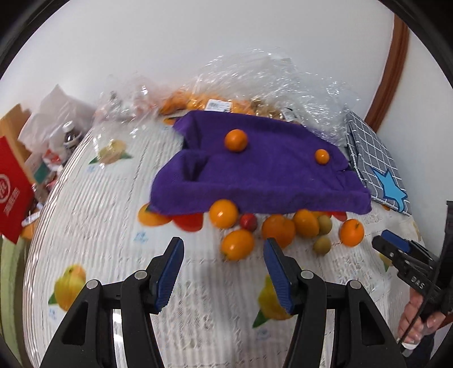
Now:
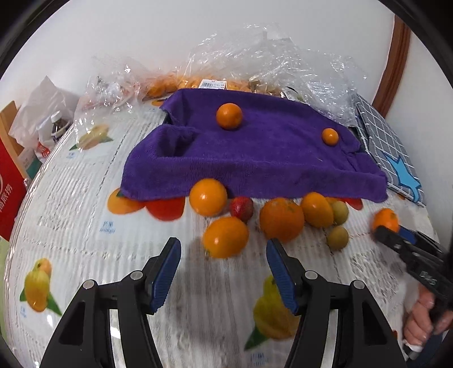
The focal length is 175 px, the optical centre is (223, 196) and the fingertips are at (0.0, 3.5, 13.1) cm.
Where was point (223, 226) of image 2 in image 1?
[237, 237]
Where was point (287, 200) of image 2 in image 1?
[283, 216]
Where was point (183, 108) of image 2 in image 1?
[196, 132]
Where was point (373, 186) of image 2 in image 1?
[357, 201]
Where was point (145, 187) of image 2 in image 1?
[171, 205]
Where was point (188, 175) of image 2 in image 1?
[206, 195]
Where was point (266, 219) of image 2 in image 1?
[267, 230]
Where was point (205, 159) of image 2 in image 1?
[220, 183]
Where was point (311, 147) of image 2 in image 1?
[305, 168]
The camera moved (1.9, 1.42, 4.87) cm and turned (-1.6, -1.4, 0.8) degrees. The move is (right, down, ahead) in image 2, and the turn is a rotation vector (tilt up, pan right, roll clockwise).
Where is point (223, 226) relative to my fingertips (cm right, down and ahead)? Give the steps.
Match in image 1: (237, 237)
Lens distortion: small
Without the rotation = (237, 237) rotated by (1.6, 1.4, -0.8) degrees = (242, 232)
Parallax in x = 242 - 223 = 19 px
Pixels from centre = 242 - 223 = 19 px
Depth = (focal length * move right - pixels from centre * move ahead) / parallax = (175 * 1.9 - 19 * 4.87) / 19 = (332.5 - 92.53) / 19 = 239.97 / 19 = 12.6 cm
Right of the camera = (x - centre x) * depth / focal length = (223 - 223) * 12.6 / 175 = 0.0 cm
Down from the camera = (y - centre y) * depth / focal length = (226 - 196) * 12.6 / 175 = 2.2 cm
Offset = (right, down, depth) - fingertips = (0.0, 2.2, 12.6) - (0.0, 3.5, 13.1) = (0.0, -1.3, -0.5) cm
Is that point where the fingertips would close? maybe
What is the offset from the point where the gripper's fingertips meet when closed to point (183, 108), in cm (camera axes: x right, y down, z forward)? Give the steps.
Match in image 1: (196, 132)
Lens distortion: too large to triangulate
Depth: about 24.6 cm
Right of the camera: about -6.5 cm
Down from the camera: about -14.0 cm
Offset = (right, down, depth) - fingertips = (-6.5, -14.0, 24.6) - (0.0, 3.5, 13.1) = (-6.5, -17.5, 11.5) cm
Is that point where the fingertips would close? no
